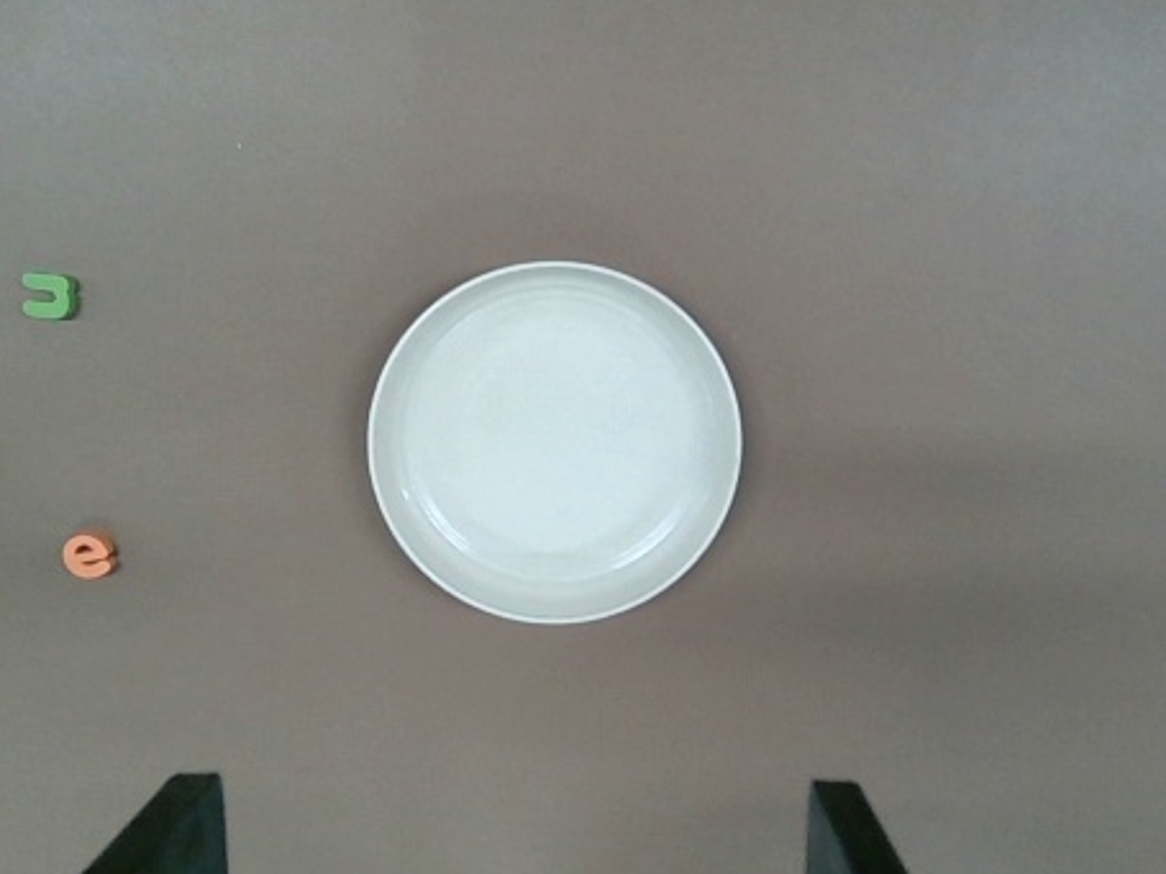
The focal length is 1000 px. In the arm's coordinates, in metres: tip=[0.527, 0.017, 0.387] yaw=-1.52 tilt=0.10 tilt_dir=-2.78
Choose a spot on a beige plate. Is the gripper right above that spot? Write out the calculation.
Beige plate: at (554, 439)
Spot straight below the gripper: (542, 406)
Gap right in the picture ≈ 0.006 m
Gap up in the picture ≈ -0.019 m
Picture right, in the arm's axes = (cos(yaw), sin(yaw)) = (cos(-1.52), sin(-1.52)) = (0.051, -0.999)
Picture up, in the arm's axes = (-sin(yaw), cos(yaw)) = (0.999, 0.051)
Move = gap right × picture right + gap up × picture up = 0.006 × (0.051, -0.999) + (-0.019) × (0.999, 0.051) = (-0.019, -0.007) m
Target = tip + move = (0.527, 0.017) + (-0.019, -0.007) = (0.508, 0.010) m
Length of the move = √((-0.019)² + (-0.007)²) = 0.02025 m
Lined up (within 0.02 m)? 0.02025 ≥ 0.02, so no
